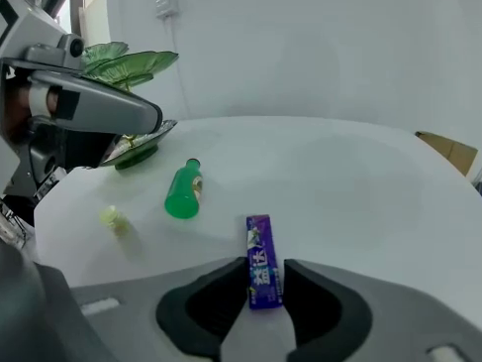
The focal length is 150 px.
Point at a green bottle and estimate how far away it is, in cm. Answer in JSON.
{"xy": [183, 192], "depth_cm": 13.9}
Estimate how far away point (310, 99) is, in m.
0.503
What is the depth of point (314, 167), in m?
0.212
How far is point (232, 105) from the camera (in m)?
0.563
